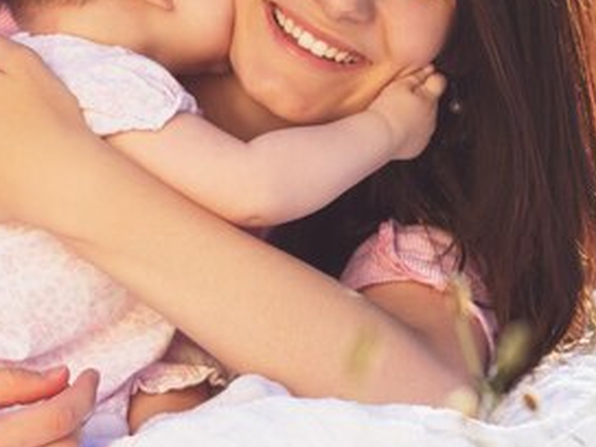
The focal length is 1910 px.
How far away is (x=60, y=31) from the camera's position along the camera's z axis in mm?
2672

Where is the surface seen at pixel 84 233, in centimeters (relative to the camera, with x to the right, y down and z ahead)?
(-28, 1, 249)

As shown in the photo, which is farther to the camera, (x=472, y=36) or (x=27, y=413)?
(x=472, y=36)

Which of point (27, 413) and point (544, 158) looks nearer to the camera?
point (27, 413)

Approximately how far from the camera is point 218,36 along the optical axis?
281 centimetres

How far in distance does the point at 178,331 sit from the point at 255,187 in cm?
39

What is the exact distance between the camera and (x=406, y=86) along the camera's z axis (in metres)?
2.80

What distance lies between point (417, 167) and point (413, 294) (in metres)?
0.24

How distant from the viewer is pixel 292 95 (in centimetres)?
282

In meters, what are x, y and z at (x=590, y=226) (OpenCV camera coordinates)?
(0.45, 0.01, 2.94)

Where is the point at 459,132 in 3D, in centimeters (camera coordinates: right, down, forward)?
(26, -14, 303)

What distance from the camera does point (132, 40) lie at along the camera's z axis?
8.80ft

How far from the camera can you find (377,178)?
3108mm

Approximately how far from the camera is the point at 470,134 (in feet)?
9.89

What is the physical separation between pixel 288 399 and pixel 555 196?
0.72m

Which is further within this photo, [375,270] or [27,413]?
[375,270]

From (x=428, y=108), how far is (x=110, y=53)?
19.4 inches

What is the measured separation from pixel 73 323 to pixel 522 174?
0.74m

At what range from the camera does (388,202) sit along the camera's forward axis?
10.1 ft

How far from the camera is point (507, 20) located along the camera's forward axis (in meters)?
2.83

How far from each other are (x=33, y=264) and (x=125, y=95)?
0.86 feet
